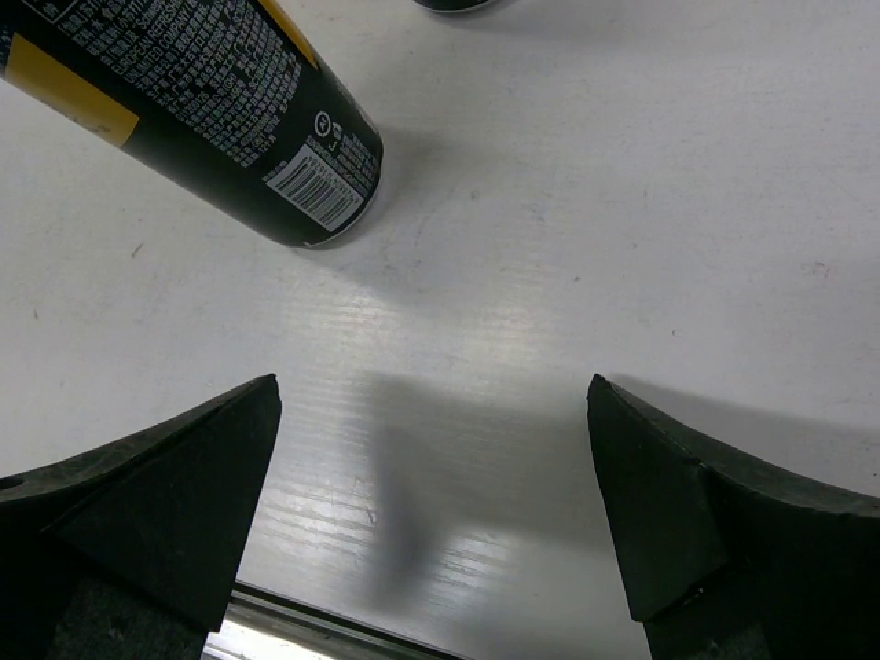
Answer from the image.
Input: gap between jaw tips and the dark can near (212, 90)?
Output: 9.2 cm.
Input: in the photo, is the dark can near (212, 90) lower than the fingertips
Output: No.
